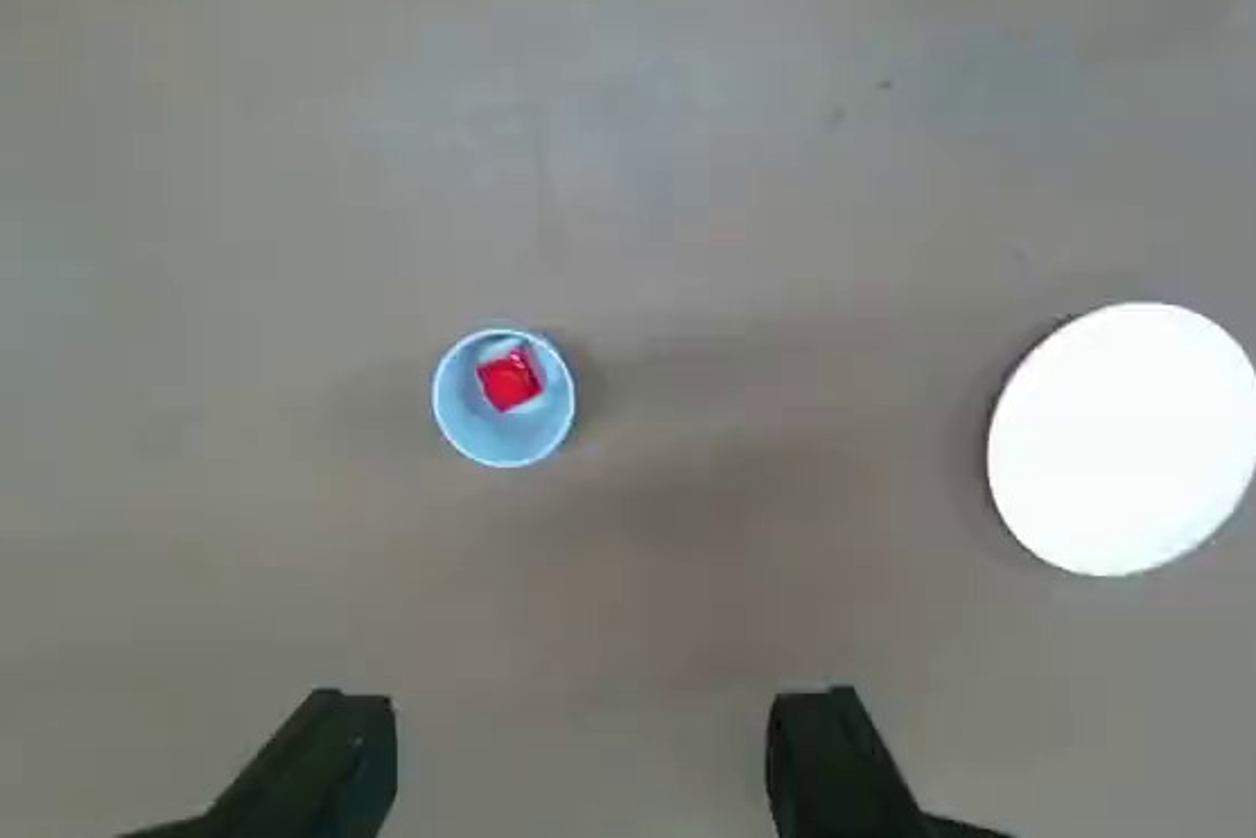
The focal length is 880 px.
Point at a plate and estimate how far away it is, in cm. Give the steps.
Pixel: (1123, 437)
Edge pixels: (1022, 542), (1230, 335)
Span in the image = sqrt((1230 - 1022)^2 + (542 - 335)^2) = 293 px
Actual span: about 18.6 cm
Distance = focal length * actual span / span in the image = 880 * 18.6 / 293 = 55.9 cm
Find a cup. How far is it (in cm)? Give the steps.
Pixel: (491, 439)
Edge pixels: (432, 397), (572, 397)
Span in the image = 572 - 432 = 140 px
Actual span: about 8.1 cm
Distance = focal length * actual span / span in the image = 880 * 8.1 / 140 = 50.9 cm
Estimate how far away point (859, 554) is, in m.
0.60
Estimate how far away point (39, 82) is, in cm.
50.2
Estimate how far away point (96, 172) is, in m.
0.52
